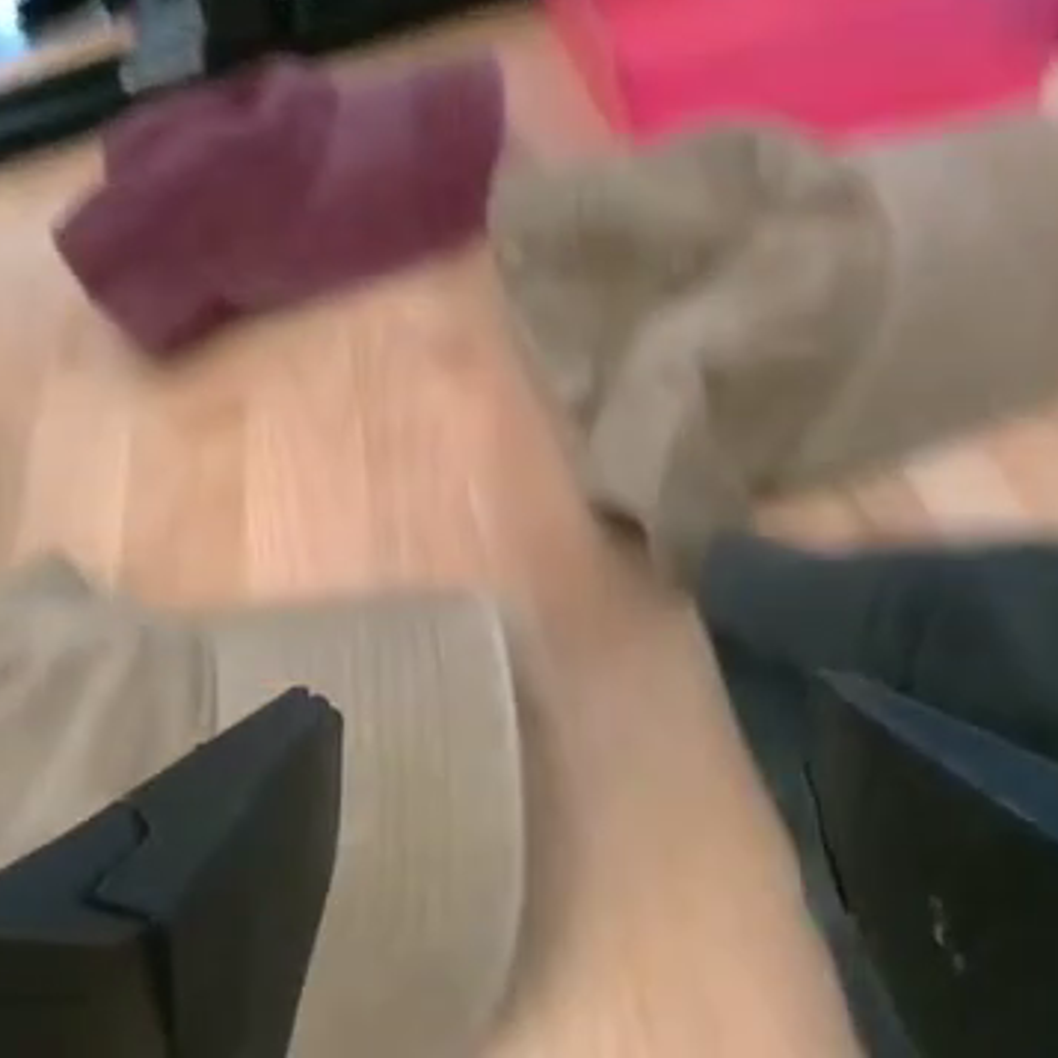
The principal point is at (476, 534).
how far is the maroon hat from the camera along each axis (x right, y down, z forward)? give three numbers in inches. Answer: (-3.1, -6.1, 16.3)
